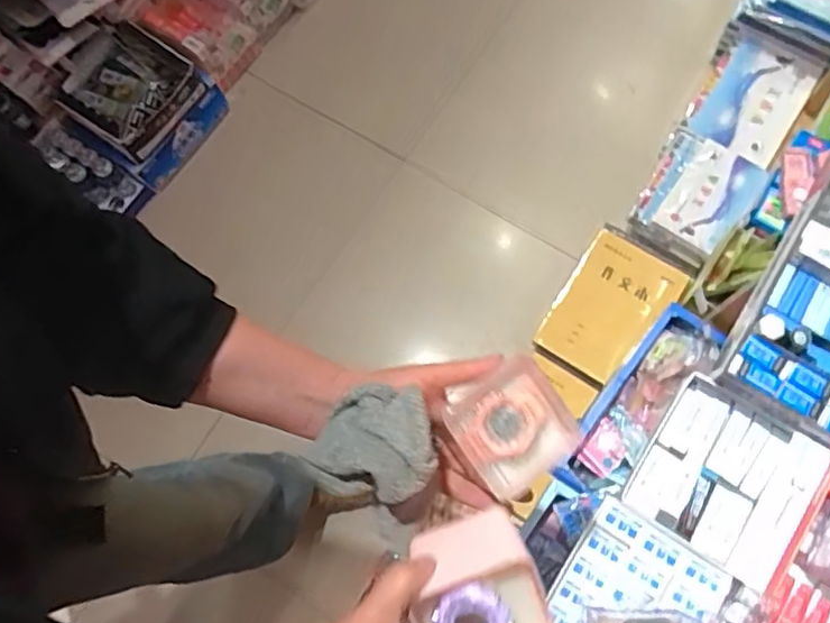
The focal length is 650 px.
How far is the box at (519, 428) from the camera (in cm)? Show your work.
Edges: (447, 388), (523, 501)
Real size ≈ 9.2 cm
Apparent size = √((523 - 447)² + (501 - 388)²) = 136 px
Distance = focal length × real size / apparent size = 650 × 9.2 / 136 = 44.0 cm
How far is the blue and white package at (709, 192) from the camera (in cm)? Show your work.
Edges: (725, 146), (672, 241)
Real size ≈ 19.6 cm
Apparent size = √((725 - 672)² + (241 - 146)²) = 109 px
Distance = focal length × real size / apparent size = 650 × 19.6 / 109 = 116.9 cm
